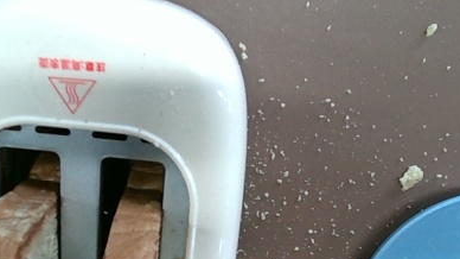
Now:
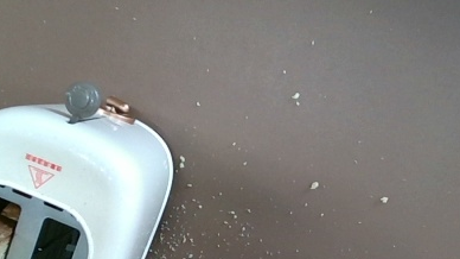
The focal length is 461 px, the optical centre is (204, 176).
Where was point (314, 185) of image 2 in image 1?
[431, 30]
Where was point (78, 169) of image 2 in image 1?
[134, 58]
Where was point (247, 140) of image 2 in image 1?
out of view
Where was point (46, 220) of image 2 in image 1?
[105, 162]
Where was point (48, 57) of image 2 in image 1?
out of view
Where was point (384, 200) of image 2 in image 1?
out of view
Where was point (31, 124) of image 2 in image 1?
[30, 5]
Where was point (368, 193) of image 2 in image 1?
out of view
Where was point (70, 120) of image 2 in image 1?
out of view
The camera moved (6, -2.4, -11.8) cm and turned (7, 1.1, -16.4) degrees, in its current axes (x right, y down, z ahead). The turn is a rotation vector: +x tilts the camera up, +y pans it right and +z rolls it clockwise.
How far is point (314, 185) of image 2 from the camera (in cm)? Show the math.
Same point in image 1: (431, 30)
Lens distortion: small
Without the rotation = (431, 30) rotated by (-7, -1.1, 16.4) degrees = (438, 156)
Parallax in x = 438 - 314 = 124 px
Pixels from centre = 438 - 204 = 234 px
Depth = (focal length * move right - pixels from centre * move ahead) / parallax = (461 * 6 - 234 * (-11.8)) / 124 = (2766 - (-2761.2)) / 124 = 5527.2 / 124 = 44.6 cm
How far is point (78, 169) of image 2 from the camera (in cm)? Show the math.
Same point in image 1: (134, 58)
Lens distortion: small
Without the rotation = (134, 58) rotated by (-7, -1.1, 16.4) degrees = (154, 100)
Parallax in x = 154 - 78 = 76 px
Pixels from centre = 154 - 204 = -50 px
Depth = (focal length * move right - pixels from centre * move ahead) / parallax = (461 * 6 - (-50) * (-11.8)) / 76 = (2766 - 590) / 76 = 2176 / 76 = 28.6 cm
